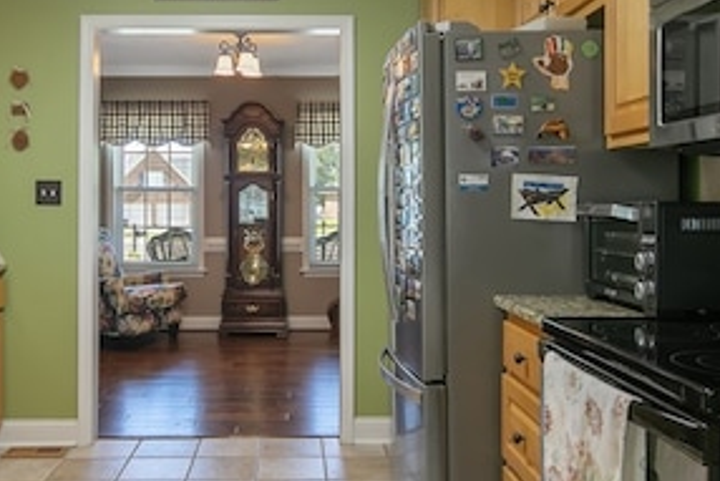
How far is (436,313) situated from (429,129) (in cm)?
57

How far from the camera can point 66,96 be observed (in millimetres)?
3476

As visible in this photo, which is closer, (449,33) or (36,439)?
(449,33)

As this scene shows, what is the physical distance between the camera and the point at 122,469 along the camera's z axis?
10.6 feet

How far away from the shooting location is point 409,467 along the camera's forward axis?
261cm

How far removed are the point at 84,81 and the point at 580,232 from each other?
7.90 ft

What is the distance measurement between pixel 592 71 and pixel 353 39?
1.50 metres

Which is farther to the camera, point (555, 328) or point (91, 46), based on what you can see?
point (91, 46)

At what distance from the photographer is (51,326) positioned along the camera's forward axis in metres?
3.52

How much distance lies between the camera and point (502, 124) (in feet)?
7.59

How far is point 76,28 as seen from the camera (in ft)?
11.4

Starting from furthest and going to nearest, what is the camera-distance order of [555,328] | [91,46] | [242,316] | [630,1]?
1. [242,316]
2. [91,46]
3. [630,1]
4. [555,328]

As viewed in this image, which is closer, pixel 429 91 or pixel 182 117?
pixel 429 91

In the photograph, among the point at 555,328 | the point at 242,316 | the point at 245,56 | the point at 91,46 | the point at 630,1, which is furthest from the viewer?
the point at 242,316

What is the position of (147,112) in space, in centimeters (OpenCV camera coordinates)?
(-199, -120, 676)

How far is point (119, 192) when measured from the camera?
702 centimetres

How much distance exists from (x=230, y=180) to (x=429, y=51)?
457 cm

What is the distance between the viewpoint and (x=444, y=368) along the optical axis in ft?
7.82

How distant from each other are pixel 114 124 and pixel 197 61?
3.38 feet

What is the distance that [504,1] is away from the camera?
319 centimetres

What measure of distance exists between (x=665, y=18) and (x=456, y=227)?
0.83 m

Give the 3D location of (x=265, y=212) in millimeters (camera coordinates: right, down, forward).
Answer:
(-870, -261, 6713)

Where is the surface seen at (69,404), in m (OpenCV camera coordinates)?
(-1.41, 0.78, 3.55)
